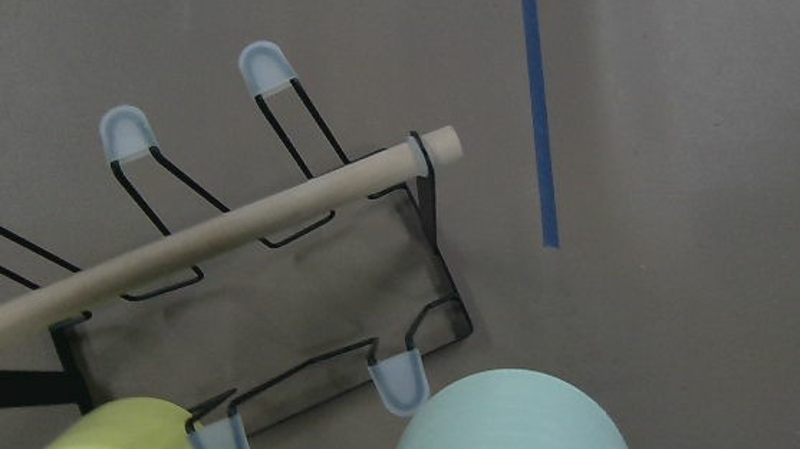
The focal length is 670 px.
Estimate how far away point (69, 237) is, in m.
0.417
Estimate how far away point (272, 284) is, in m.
0.416
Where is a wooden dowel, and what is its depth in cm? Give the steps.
Location: (217, 235)
Edge pixels: (219, 217), (232, 249)
Size in pixels = √((232 − 219)² + (249 − 217)²) = 35 px
Real size ≈ 1.2 cm
Distance = focal length × real size / size in pixels = 670 × 1.2 / 35 = 23.0 cm
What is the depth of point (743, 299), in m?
0.431
